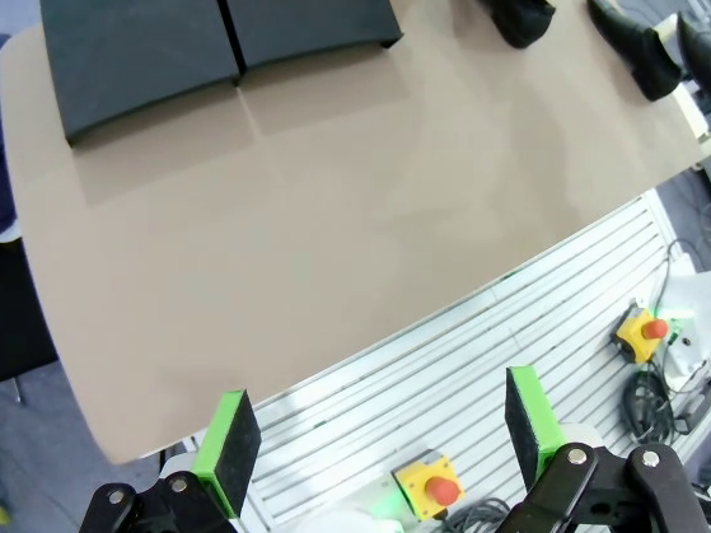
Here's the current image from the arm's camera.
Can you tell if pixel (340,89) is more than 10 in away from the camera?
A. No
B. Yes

B

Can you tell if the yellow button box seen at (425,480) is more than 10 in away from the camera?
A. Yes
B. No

A

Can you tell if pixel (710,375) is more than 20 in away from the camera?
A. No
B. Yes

B

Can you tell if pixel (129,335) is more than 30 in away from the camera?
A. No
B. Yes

A

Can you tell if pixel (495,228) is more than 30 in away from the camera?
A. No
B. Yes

A

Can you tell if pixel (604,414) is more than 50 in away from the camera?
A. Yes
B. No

B

